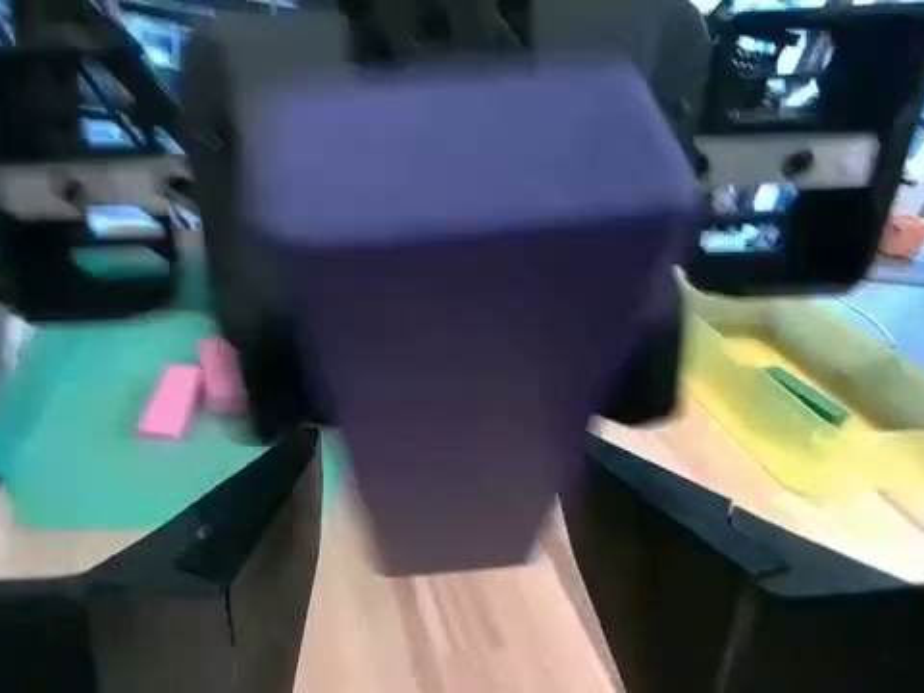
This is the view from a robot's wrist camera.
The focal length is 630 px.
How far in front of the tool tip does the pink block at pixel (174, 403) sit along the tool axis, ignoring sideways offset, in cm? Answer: 28.1
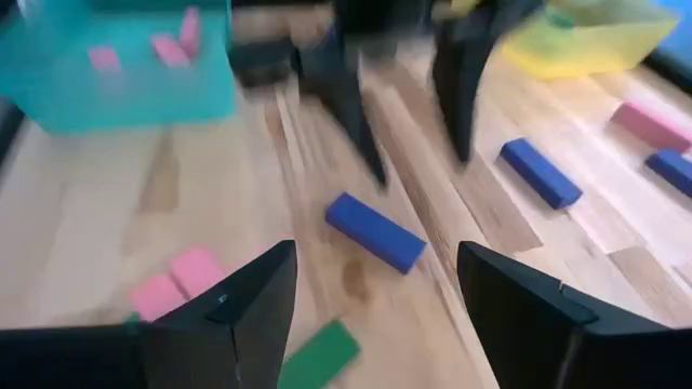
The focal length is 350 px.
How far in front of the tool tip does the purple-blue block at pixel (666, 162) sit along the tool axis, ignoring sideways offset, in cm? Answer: 22.3
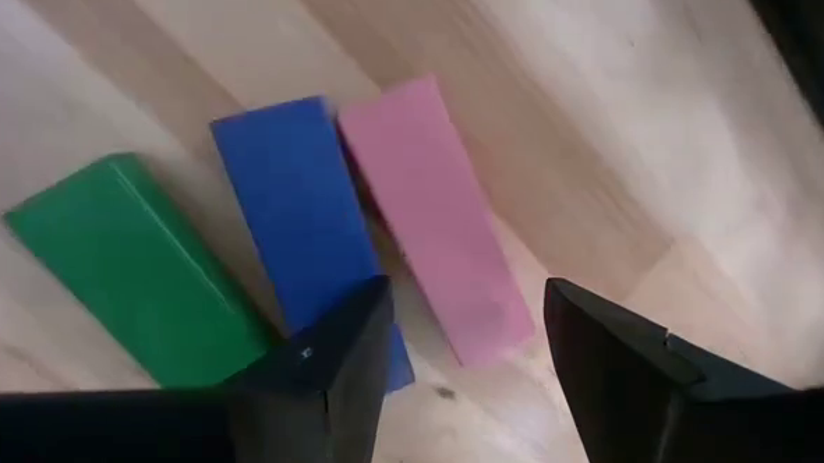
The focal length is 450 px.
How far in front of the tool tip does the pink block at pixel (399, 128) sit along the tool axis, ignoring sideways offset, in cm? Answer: 0.8
